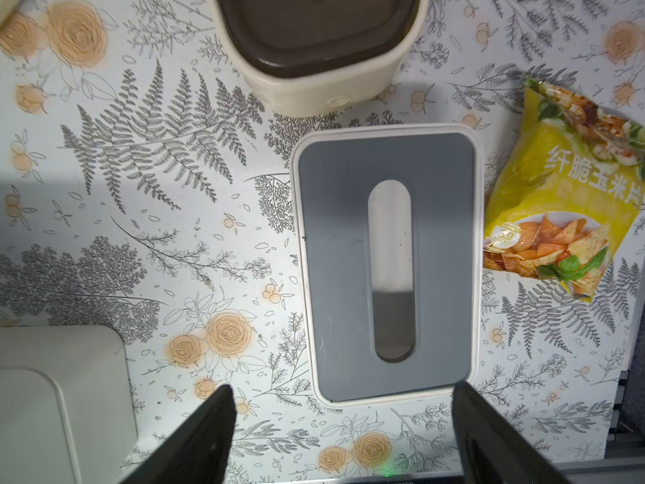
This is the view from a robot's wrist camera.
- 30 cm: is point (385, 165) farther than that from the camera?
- Nope
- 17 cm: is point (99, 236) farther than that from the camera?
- Yep
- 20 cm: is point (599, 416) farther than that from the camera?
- Yep
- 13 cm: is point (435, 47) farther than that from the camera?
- Yep
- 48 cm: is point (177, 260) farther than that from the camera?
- Nope
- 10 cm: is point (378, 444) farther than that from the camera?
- Yep
